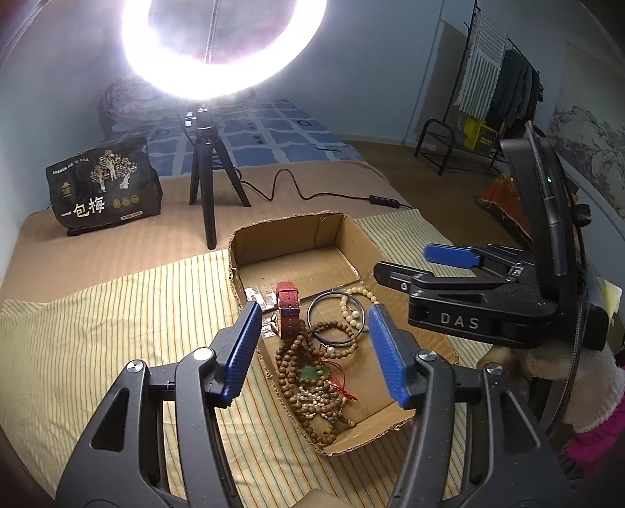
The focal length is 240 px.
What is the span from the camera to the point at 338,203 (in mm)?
476

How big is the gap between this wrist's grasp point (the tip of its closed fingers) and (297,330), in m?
0.103

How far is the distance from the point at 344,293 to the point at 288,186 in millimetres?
284

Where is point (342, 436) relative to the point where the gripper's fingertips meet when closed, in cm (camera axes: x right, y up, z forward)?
(2.8, -14.3, 4.2)

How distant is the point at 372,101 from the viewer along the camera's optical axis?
1578 mm

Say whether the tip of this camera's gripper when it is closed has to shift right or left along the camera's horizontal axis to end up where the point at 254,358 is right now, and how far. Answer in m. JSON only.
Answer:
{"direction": "left", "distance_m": 0.063}

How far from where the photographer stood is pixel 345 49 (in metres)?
1.225

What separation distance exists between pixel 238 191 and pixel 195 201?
0.321ft

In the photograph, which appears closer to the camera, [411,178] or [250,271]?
[250,271]

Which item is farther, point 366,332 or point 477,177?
point 477,177

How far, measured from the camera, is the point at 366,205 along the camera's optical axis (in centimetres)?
48.7

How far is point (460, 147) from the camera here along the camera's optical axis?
1.585 metres

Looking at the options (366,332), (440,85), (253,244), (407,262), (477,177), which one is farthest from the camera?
(477,177)

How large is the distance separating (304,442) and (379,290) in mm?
204

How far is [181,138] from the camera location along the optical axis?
664mm

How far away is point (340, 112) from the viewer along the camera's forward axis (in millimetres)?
1585

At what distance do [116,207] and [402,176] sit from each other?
59.23 inches

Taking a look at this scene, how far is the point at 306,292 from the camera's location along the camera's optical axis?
297mm

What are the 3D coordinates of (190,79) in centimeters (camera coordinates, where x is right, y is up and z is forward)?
(-15.4, 20.9, 21.7)

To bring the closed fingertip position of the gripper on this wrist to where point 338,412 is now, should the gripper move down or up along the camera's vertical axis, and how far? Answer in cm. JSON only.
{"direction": "down", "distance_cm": 12.2}

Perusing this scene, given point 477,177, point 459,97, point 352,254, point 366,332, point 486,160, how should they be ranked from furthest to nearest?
1. point 486,160
2. point 477,177
3. point 459,97
4. point 352,254
5. point 366,332

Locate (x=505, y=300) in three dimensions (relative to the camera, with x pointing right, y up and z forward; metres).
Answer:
(0.092, -0.026, 0.086)

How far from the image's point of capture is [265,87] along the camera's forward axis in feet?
4.185

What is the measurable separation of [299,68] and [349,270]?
1.513 metres

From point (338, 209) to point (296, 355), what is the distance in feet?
0.985

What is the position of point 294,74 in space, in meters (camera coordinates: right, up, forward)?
(-0.124, 1.122, 1.278)

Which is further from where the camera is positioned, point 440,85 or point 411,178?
point 440,85
